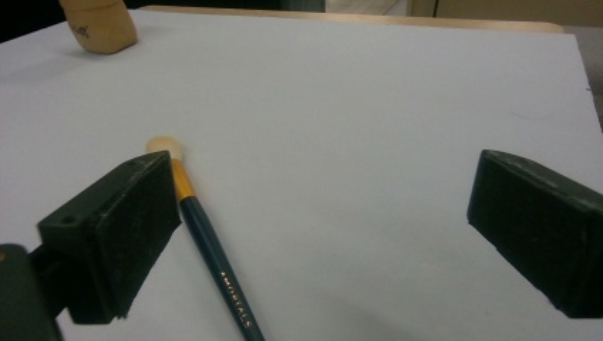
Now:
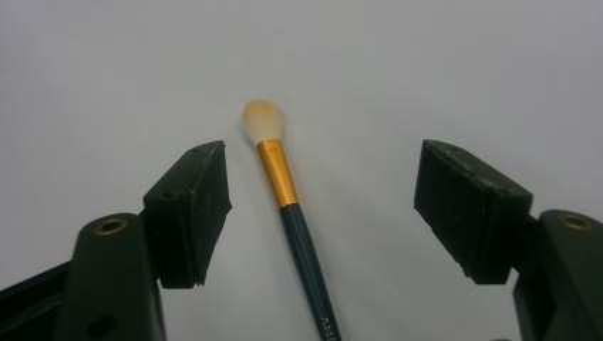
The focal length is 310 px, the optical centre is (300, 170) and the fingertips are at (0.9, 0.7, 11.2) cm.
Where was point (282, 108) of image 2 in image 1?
[182, 142]
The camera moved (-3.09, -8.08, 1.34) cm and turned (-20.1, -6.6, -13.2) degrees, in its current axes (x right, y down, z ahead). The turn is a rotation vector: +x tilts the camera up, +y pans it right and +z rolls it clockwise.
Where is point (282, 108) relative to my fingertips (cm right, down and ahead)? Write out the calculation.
In image 1: (182, 142)
Lens distortion: small
Without the rotation = (182, 142) rotated by (20.1, 6.6, 13.2) degrees = (234, 2)
Disparity in y = 2 - 108 = -106 px
Pixels from centre = 2 - 170 = -168 px
Depth = (focal length * move down - pixels from centre * move ahead) / disparity = (310 * (-8.08) - (-168) * 1.34) / (-106) = (-2504.8 - (-225.12)) / (-106) = -2279.68 / (-106) = 21.5 cm
Right of the camera = (x - centre x) * depth / focal length = (282 - 300) * 21.5 / 310 = -1.2 cm
Down from the camera = (y - centre y) * depth / focal length = (108 - 170) * 21.5 / 310 = -4.3 cm
From the fingertips = (right, down, depth) - fingertips = (-1.2, -4.3, 21.5) - (0.9, 0.7, 11.2) = (-2.1, -5.0, 10.3) cm
Between the fingers? no
